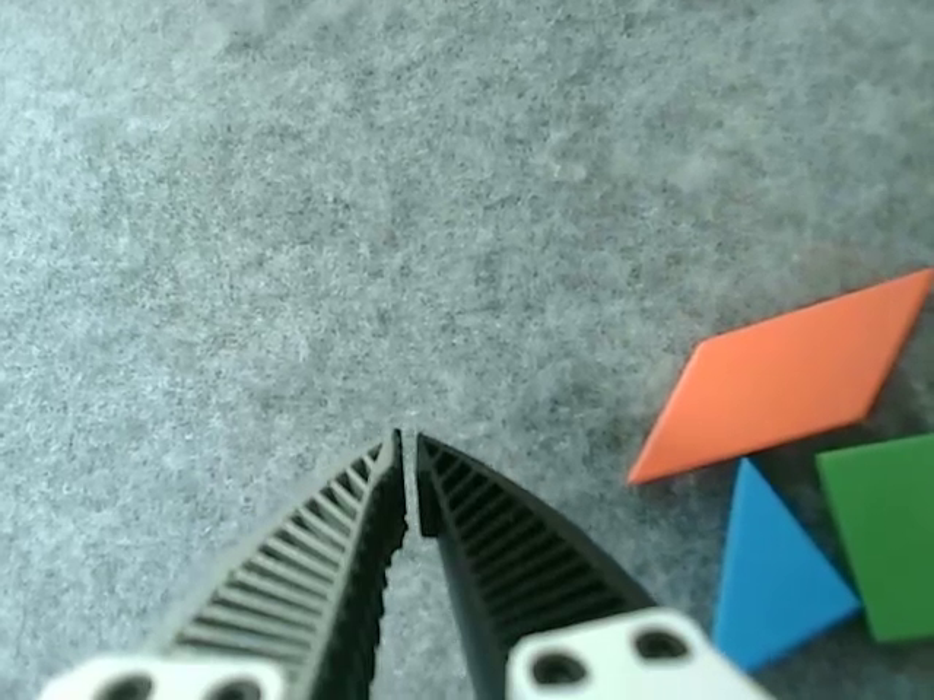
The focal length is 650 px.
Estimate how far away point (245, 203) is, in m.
0.20
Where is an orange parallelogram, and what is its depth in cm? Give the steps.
Location: (781, 376)
Opposite edges: (764, 321), (800, 439)
Apparent span = sqrt((800 - 764)^2 + (439 - 321)^2) = 123 px
Actual span ≈ 2.5 cm
Distance = focal length * actual span / apparent span = 650 * 2.5 / 123 = 13.2 cm
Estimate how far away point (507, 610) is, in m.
0.09
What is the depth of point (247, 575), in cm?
9.2
